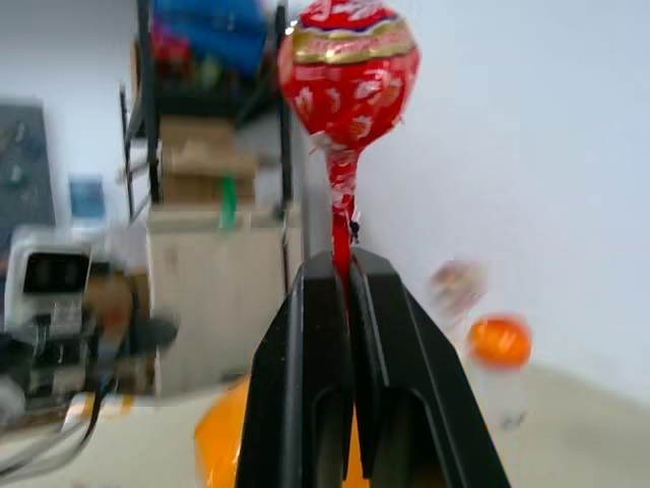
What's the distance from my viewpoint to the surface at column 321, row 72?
0.087 metres
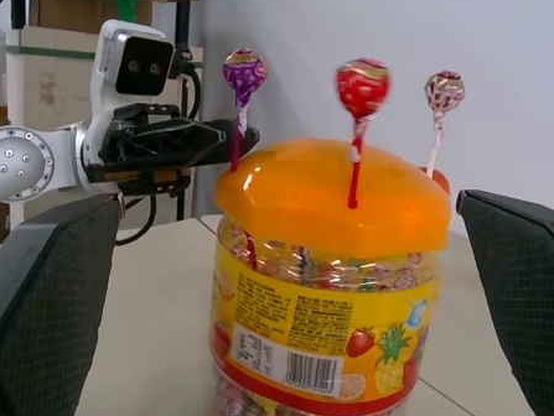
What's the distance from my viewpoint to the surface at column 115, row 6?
1.016 metres
